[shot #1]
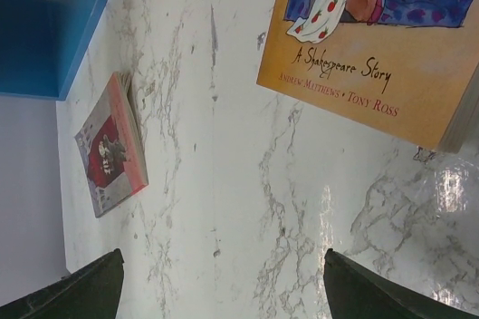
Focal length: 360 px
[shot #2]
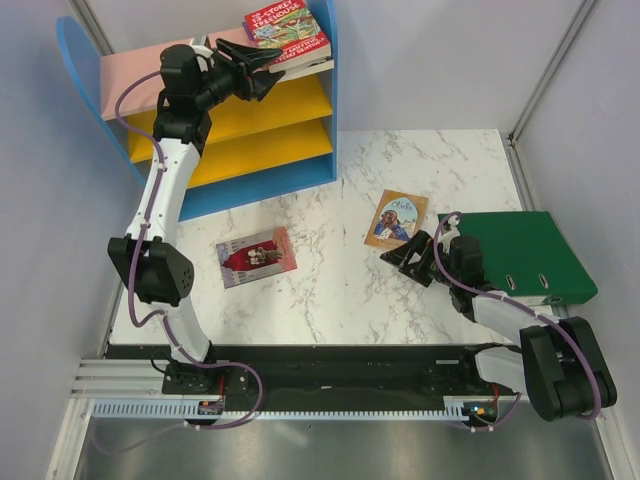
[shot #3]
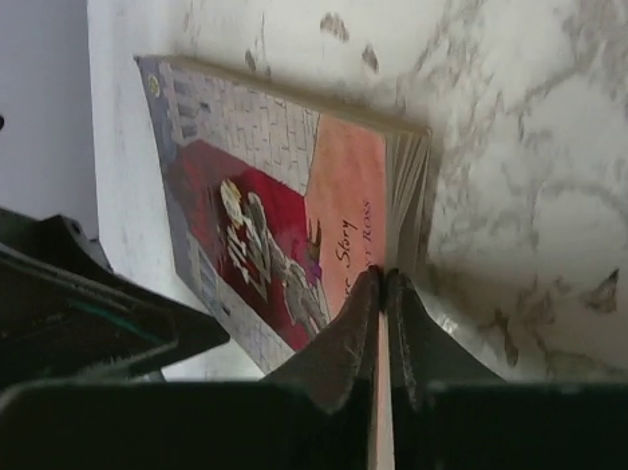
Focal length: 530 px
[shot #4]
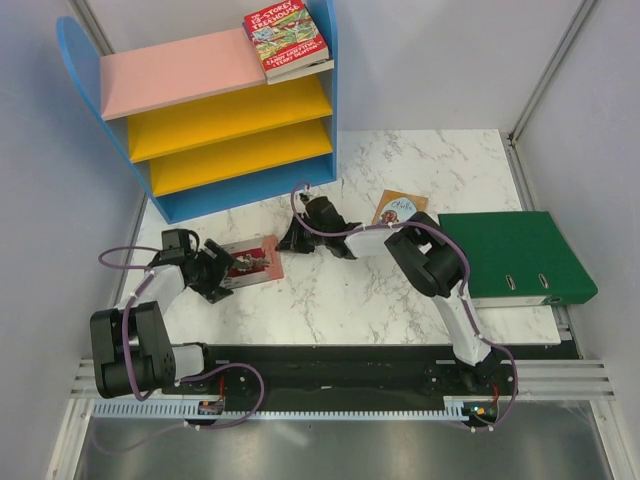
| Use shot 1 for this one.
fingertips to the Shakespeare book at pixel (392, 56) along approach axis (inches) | 2.0 |
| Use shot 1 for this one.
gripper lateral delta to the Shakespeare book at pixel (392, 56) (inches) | 2.6 right |
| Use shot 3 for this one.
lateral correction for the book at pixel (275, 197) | left |
